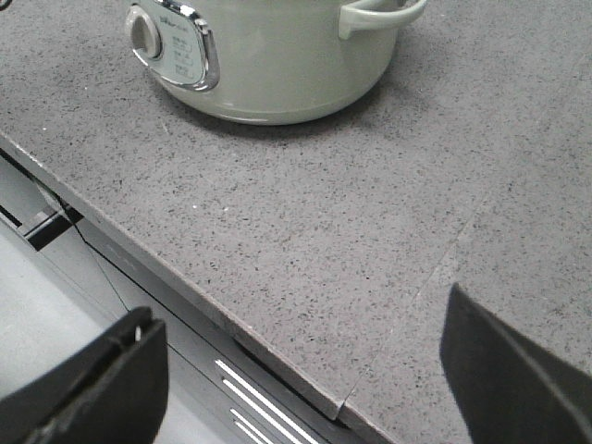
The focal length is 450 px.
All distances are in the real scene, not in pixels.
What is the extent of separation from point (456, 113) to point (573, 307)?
0.204 m

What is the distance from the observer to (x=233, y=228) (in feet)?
1.154

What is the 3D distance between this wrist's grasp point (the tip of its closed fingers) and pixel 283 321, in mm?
197

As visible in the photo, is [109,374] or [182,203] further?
[182,203]

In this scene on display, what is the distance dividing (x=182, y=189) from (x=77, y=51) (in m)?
0.218

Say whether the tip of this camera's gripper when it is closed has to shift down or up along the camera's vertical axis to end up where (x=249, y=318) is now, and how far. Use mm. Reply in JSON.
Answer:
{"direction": "down", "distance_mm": 41}

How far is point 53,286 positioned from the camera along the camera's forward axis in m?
1.247

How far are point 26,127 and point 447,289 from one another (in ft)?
1.234

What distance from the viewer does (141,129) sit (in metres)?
0.409

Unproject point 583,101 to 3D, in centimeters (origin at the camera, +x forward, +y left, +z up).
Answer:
(46.0, -29.1, 11.0)

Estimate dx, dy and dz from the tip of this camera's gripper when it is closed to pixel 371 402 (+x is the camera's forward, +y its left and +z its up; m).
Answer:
(0.164, -0.045, -0.086)

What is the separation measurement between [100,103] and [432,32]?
364mm

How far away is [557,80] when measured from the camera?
0.478 m

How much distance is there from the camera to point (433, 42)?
0.508m

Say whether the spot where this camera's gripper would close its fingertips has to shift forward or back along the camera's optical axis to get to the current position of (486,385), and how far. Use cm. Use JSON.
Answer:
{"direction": "back", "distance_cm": 2.4}

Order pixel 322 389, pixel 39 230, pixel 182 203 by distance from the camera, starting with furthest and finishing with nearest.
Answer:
1. pixel 39 230
2. pixel 182 203
3. pixel 322 389

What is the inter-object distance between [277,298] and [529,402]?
0.249m

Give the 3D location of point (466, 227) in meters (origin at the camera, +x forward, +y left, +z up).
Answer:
(0.362, -0.137, -0.013)

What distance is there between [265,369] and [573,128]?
1.180 ft

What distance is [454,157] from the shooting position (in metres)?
0.406

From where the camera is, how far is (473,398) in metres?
0.099

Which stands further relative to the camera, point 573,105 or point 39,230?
point 39,230

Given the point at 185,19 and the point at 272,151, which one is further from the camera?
the point at 272,151

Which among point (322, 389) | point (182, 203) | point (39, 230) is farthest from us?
point (39, 230)

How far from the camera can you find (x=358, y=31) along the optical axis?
1.117 ft

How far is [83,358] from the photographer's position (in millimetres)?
87

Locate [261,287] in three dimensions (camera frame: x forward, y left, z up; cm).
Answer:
(32.3, 2.3, -5.4)
